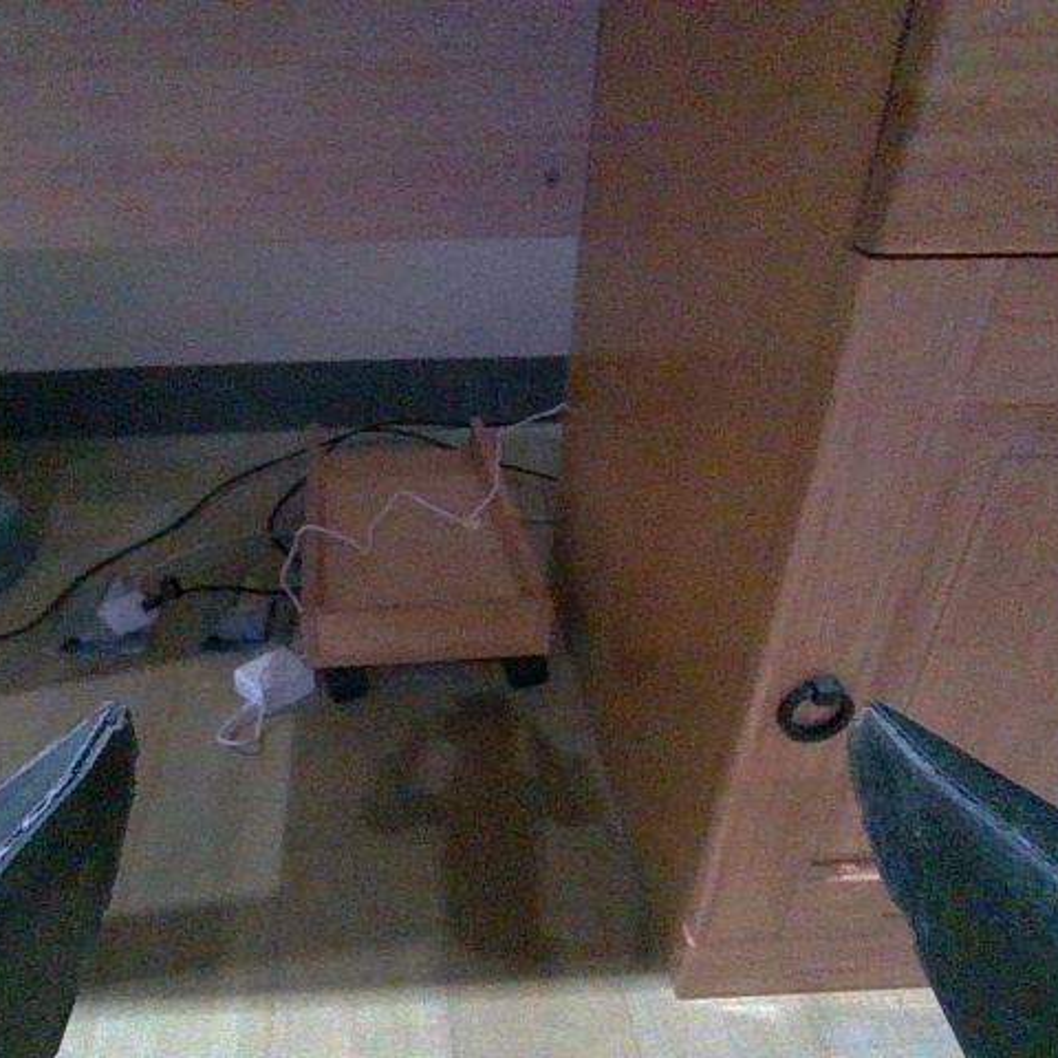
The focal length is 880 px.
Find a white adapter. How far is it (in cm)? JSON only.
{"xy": [274, 682], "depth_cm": 89.8}
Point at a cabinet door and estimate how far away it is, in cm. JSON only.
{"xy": [942, 554], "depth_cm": 42.3}
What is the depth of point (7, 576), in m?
1.086
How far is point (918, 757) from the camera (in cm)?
8.9
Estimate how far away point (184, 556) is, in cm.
114.5
